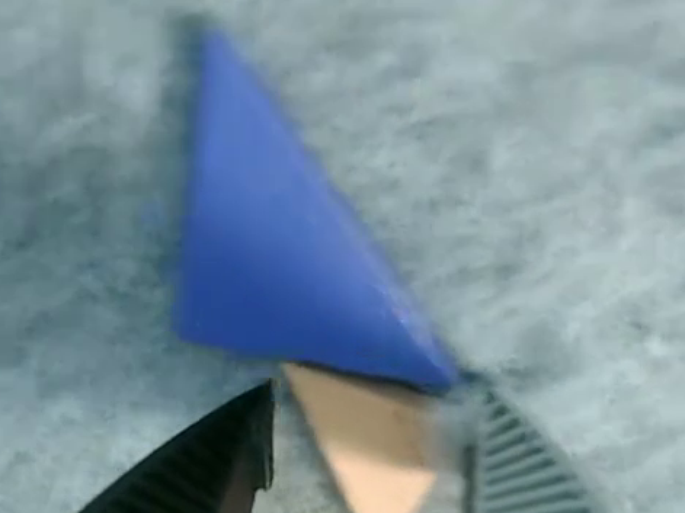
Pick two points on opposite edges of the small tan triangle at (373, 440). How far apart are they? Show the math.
True size ≈ 2.1 cm
Endpoints: (328, 464), (429, 413)
Apparent size = √((429 - 328)² + (464 - 413)²) = 113 px
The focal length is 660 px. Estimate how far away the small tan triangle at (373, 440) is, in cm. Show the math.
Distance = focal length × true size / apparent size = 660 × 2.1 / 113 = 12.3 cm
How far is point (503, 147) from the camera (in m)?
0.099
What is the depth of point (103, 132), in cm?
10.0
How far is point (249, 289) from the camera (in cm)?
10.7
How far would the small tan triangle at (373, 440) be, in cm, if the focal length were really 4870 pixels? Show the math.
Distance = focal length × true size / apparent size = 4870 × 2.1 / 113 = 90.5 cm
